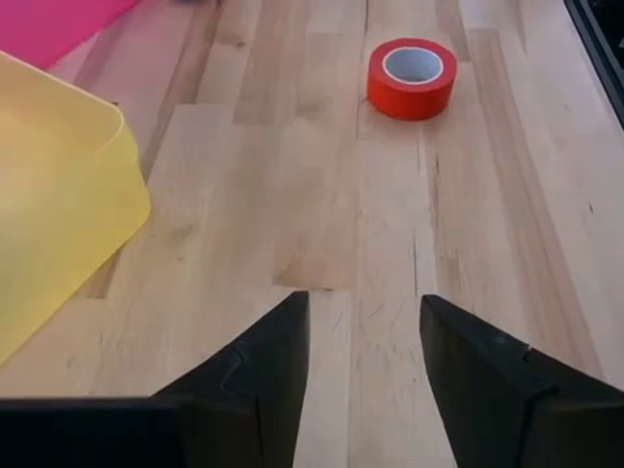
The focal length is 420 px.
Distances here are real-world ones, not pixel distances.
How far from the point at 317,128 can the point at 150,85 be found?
13.6cm

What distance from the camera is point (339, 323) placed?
21.6 centimetres

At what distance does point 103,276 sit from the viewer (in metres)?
0.235

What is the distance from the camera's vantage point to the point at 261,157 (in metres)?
0.279

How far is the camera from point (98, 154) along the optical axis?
0.198 m

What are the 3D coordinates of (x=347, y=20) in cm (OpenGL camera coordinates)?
(3.1, 18.6, -36.4)

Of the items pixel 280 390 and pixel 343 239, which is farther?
pixel 343 239

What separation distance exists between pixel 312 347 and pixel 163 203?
129 millimetres

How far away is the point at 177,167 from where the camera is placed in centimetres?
27.8

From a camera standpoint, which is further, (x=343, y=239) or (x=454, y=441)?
(x=343, y=239)

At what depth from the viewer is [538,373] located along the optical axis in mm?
63

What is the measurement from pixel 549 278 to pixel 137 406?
238mm

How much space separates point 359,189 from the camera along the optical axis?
0.263 m

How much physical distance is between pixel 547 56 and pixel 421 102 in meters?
0.136

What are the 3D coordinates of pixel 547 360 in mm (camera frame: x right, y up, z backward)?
(40, -21, -68)

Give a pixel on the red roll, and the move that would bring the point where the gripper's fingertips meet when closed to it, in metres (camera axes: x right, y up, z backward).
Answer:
[412,78], offset (0.058, 0.131, -0.191)

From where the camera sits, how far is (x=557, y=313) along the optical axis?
214 mm

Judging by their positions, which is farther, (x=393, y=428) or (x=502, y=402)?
(x=393, y=428)
